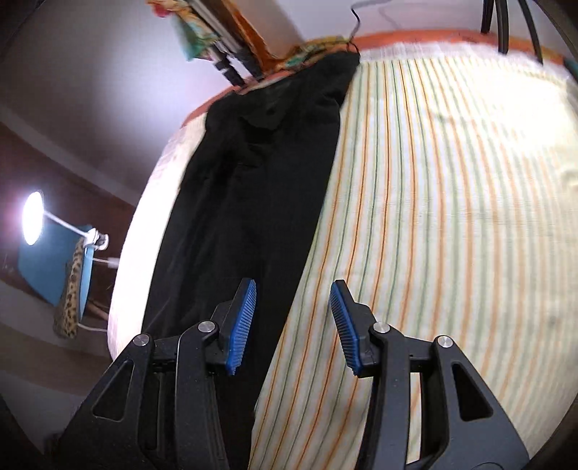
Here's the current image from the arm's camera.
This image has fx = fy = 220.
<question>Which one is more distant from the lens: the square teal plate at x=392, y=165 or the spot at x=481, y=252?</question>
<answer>no square teal plate visible</answer>
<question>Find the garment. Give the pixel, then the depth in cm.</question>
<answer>x=249, y=188, 20.3 cm</answer>
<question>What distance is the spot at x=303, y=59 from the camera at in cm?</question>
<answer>27.7</answer>
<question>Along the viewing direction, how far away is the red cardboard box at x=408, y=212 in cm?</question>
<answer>can't see any red cardboard box</answer>
